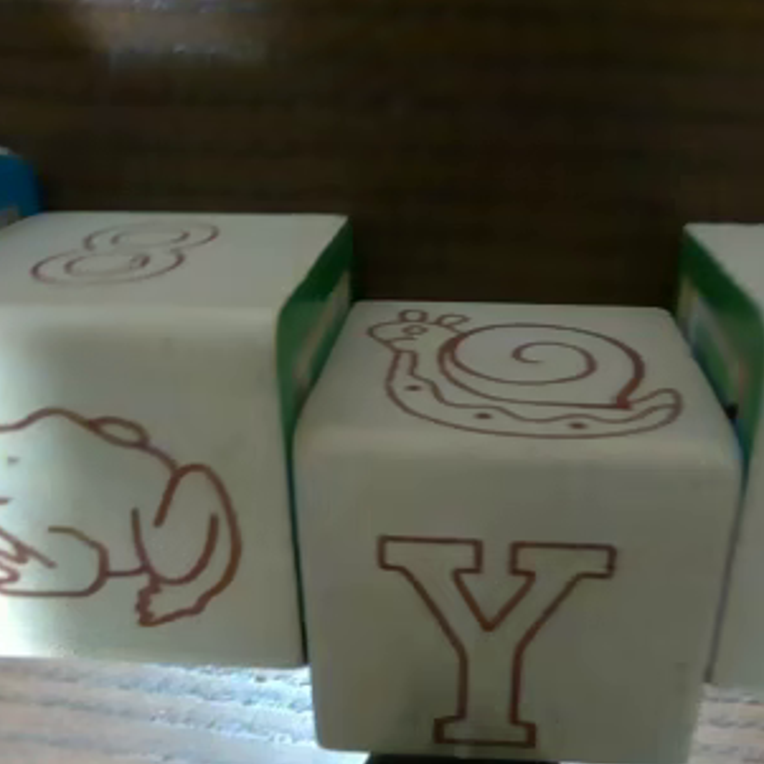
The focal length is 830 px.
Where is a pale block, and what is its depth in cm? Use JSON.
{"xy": [519, 478], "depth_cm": 5.4}
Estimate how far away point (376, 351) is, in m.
0.068
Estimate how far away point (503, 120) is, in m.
0.072
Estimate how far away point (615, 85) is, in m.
0.071
